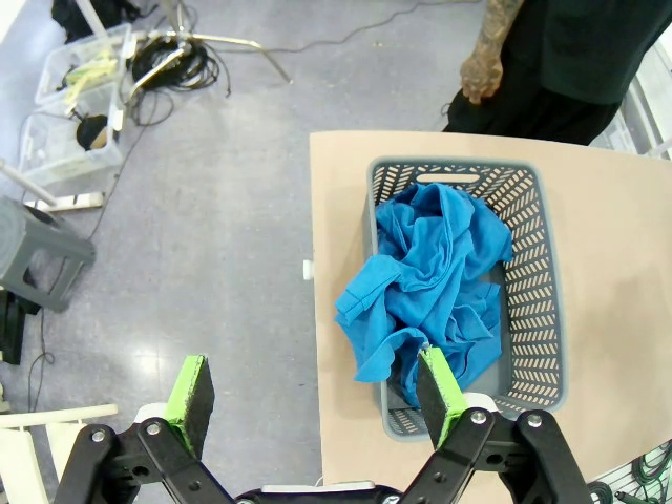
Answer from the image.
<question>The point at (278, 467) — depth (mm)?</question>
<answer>Approximately 1198 millimeters.</answer>
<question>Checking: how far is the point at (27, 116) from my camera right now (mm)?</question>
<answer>The depth is 1586 millimeters.</answer>
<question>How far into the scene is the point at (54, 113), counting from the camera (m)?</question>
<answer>Somewhere near 1.373 meters.</answer>
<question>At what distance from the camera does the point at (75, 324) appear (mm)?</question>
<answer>Maybe 1279 millimeters.</answer>
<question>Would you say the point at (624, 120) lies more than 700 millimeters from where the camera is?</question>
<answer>Yes.</answer>
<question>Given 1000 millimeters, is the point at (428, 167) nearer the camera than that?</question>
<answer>Yes.</answer>
